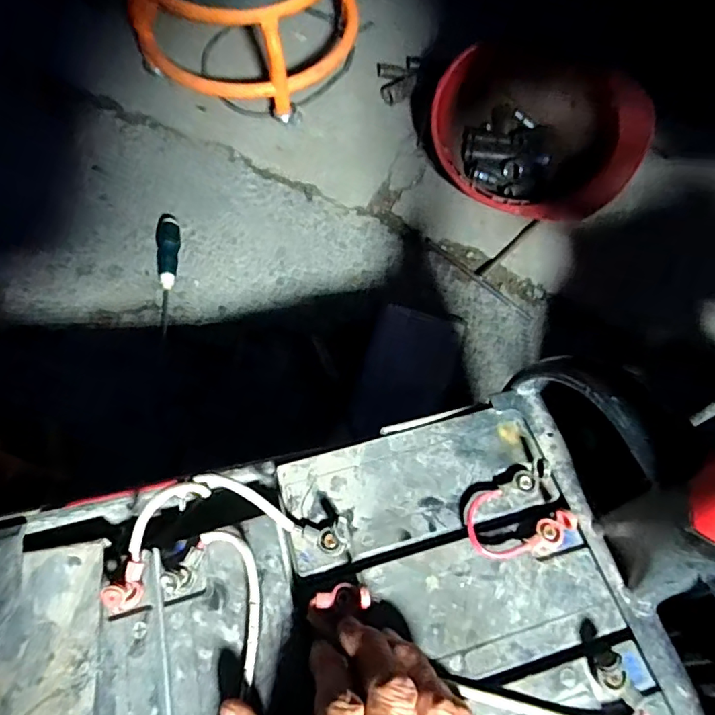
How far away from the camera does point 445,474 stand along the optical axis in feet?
1.147

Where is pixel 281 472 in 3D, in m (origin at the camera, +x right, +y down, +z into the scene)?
(-0.050, 0.076, 0.352)

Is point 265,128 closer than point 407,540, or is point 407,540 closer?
point 407,540

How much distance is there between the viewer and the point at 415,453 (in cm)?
35.8

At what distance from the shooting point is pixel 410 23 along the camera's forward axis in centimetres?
94.0

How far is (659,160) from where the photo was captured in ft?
2.742

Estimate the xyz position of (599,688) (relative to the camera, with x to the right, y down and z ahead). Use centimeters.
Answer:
(12.9, 17.6, 28.3)

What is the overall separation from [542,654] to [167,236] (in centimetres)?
67.6

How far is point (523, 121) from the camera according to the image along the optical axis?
0.794 metres

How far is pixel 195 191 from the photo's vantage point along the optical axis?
0.796 m

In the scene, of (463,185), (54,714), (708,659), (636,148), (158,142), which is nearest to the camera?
(54,714)

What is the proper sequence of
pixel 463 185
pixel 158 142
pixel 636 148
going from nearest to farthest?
pixel 636 148 < pixel 463 185 < pixel 158 142

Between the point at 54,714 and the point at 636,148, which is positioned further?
the point at 636,148

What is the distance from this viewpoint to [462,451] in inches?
14.12

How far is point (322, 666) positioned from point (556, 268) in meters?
0.643

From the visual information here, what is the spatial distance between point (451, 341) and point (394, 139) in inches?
14.06

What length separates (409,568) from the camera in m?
0.318

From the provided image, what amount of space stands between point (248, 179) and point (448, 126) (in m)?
0.306

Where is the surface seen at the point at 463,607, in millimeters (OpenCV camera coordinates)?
(61, 145, 307)

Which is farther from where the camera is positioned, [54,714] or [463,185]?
[463,185]

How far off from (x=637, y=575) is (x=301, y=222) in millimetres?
628

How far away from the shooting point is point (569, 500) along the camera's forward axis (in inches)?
13.24

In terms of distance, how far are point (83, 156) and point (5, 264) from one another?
210 millimetres
